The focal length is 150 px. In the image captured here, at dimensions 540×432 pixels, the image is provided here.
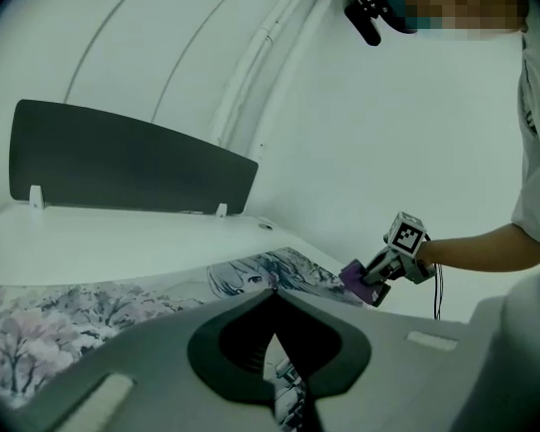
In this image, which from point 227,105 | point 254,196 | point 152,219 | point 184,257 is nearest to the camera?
point 184,257

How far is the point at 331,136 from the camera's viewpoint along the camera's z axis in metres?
0.60

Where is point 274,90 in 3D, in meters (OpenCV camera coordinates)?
(0.021, -0.591, 0.586)

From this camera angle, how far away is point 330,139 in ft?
1.99

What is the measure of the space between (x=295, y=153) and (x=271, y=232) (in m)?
0.41

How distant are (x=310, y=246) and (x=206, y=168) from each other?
514 mm

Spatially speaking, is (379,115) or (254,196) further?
(254,196)

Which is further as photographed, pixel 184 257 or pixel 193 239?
pixel 193 239

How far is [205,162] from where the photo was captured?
0.46 m

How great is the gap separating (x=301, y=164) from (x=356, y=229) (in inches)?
15.37

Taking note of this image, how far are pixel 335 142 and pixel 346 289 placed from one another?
58.9 cm

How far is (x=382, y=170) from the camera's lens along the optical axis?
51.0 centimetres

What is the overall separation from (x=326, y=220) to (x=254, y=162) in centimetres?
40.3

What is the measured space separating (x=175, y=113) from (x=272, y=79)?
50.4 centimetres

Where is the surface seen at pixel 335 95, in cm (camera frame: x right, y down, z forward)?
(31.0, -57.8, 56.8)

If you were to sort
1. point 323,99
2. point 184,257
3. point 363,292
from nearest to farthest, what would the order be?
1. point 184,257
2. point 363,292
3. point 323,99

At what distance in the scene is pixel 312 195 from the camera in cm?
67.2

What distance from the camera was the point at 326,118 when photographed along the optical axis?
0.60m

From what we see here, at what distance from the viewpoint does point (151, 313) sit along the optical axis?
0.492 ft

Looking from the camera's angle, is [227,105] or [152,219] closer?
[152,219]

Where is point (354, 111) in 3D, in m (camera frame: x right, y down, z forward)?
(0.376, -0.470, 0.537)

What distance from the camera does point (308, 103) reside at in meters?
0.64

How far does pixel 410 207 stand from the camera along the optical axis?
1.533 feet
